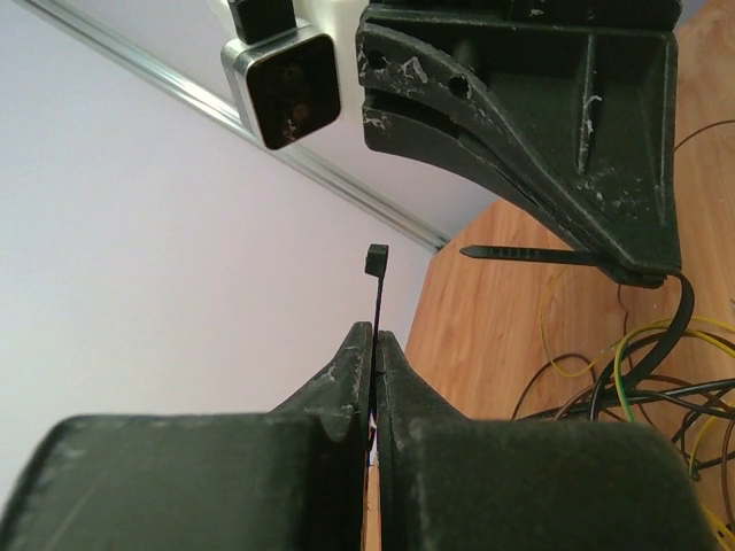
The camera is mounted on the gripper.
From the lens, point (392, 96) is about 17.2 cm away.
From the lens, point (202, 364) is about 62.6 cm away.
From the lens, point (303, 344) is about 70.8 cm away.
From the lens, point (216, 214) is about 74.9 cm away.
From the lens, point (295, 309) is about 73.3 cm away.
